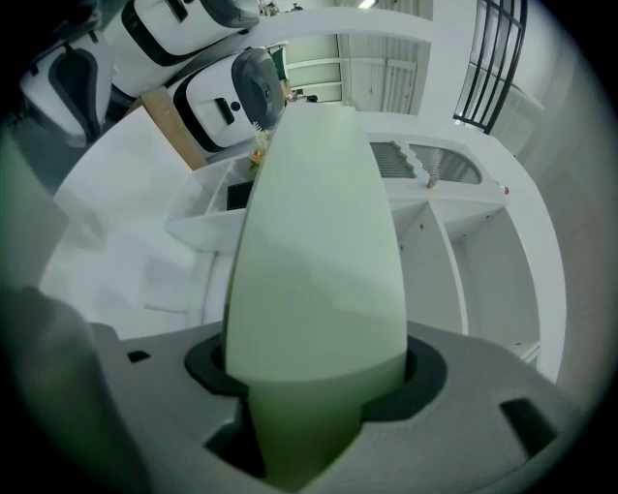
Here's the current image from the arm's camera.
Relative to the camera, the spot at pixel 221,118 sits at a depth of 581 mm.
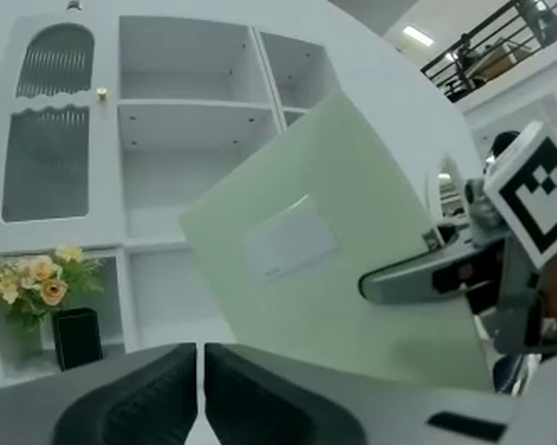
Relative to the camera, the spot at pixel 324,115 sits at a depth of 226 mm.
